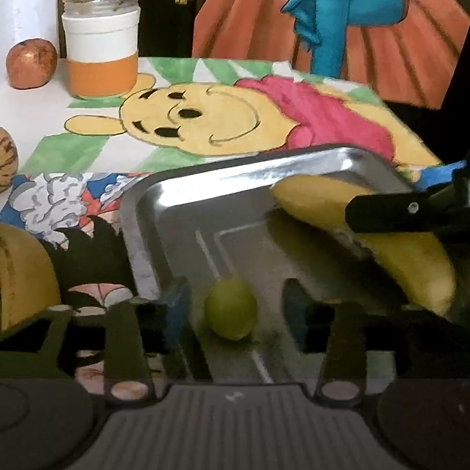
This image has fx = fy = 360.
To get to the tray located at [208, 223], which way along the depth axis does the banana located at [28, 279] move, closer to the camera or farther from it?
farther
Relative to the banana located at [28, 279], is the tray located at [208, 223] on the left or the right in the image?
right
Which way across the photo must the green grape located at [230, 304] be dragged so that it reaches the banana located at [28, 279]? Answer right or left.
left
Is the green grape located at [230, 304] wider than 5.5 cm in width?
no
From what you can see on screen, is the tray located at [208, 223] up or down from the green grape located at [230, 304]?
up
